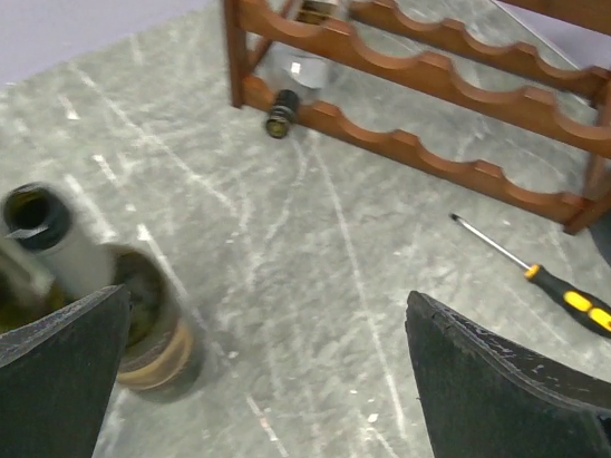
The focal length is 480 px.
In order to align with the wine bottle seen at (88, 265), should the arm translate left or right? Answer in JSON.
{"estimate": "left"}
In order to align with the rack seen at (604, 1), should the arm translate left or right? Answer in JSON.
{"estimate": "right"}
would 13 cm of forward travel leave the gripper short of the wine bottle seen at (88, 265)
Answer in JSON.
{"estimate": false}
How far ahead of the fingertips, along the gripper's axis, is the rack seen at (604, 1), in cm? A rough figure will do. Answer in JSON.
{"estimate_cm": 26}
